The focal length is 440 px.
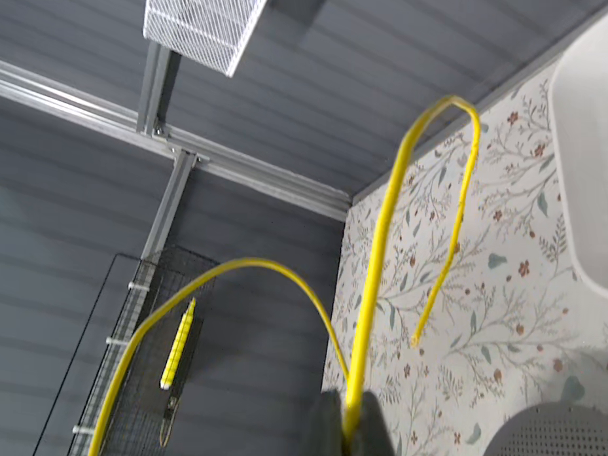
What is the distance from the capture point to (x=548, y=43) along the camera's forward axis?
0.531 m

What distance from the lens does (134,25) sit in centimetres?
67.4

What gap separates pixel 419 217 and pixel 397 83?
205 mm

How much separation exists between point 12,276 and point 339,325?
22.15 inches

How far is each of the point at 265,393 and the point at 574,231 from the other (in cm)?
68.4

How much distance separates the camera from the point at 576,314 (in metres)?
0.399

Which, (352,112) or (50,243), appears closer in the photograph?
(352,112)

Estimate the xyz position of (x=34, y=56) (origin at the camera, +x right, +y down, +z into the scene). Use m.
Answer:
(-0.473, -0.290, 0.804)

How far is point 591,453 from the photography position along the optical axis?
29.7 cm

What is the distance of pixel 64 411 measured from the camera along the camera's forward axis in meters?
0.778

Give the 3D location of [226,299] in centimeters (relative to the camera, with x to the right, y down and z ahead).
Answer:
(-14.7, 12.5, 91.4)

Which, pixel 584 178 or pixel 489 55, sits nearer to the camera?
pixel 584 178

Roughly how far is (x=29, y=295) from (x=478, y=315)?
0.711 m

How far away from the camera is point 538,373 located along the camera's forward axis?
16.74 inches

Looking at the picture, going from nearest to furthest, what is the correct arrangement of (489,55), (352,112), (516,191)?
1. (516,191)
2. (489,55)
3. (352,112)

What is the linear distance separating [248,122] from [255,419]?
1.707 ft

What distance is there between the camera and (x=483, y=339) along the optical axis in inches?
19.97

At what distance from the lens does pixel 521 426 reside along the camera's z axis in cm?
35.3

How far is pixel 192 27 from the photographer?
46.0 centimetres

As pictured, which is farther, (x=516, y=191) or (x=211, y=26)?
(x=516, y=191)

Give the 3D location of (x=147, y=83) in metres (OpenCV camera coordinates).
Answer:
(-0.258, -0.231, 0.746)

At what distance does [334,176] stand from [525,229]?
0.547 meters

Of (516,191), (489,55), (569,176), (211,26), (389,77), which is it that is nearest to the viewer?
(569,176)
